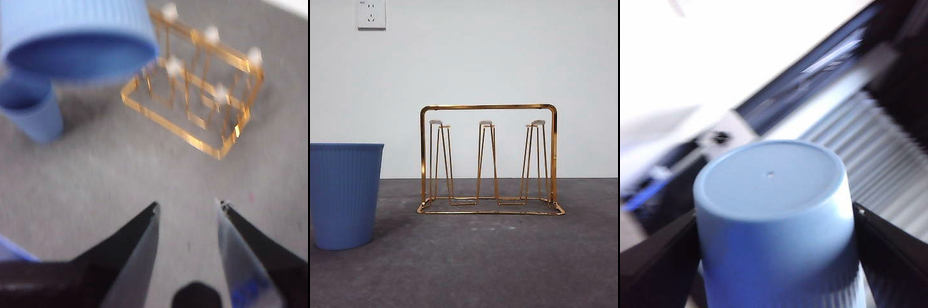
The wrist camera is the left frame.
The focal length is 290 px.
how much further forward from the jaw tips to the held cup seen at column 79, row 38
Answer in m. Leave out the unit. 0.159
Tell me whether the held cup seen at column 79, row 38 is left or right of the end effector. left
